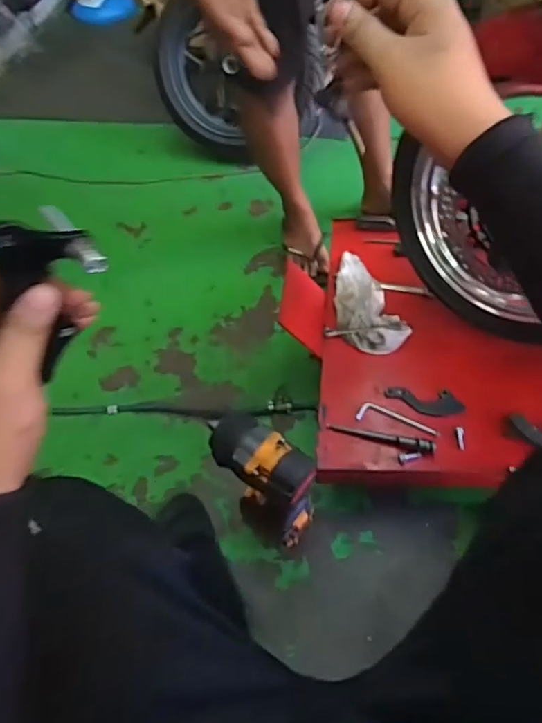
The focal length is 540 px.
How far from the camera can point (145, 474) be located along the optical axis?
3.509ft

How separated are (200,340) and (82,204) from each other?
0.628 meters

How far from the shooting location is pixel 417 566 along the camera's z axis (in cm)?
94.8

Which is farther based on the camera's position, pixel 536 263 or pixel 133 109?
pixel 133 109

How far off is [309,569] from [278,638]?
0.359ft

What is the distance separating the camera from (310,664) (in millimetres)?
884

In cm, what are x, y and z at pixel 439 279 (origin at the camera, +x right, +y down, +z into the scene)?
(30.3, -15.0, 91.9)

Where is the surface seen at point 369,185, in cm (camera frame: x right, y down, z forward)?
(25.9, -46.0, 133.4)

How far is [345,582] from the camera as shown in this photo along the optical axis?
0.910 m

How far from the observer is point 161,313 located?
1268 millimetres

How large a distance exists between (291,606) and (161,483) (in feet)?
1.048

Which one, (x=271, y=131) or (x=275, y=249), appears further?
(x=275, y=249)

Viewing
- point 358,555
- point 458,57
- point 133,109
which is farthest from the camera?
point 133,109

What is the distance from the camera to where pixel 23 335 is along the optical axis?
33.0 centimetres

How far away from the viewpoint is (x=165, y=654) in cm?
48.6

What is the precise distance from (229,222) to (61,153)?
25.79 inches

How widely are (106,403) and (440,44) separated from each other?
0.982 m

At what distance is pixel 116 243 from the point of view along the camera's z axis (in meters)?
1.442

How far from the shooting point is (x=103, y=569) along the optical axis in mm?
471

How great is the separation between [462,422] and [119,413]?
0.656m

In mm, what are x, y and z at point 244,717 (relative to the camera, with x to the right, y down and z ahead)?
(-17, 300, 503)

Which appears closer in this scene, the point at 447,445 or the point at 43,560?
the point at 43,560

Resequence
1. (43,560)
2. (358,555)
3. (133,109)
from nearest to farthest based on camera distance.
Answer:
(43,560), (358,555), (133,109)
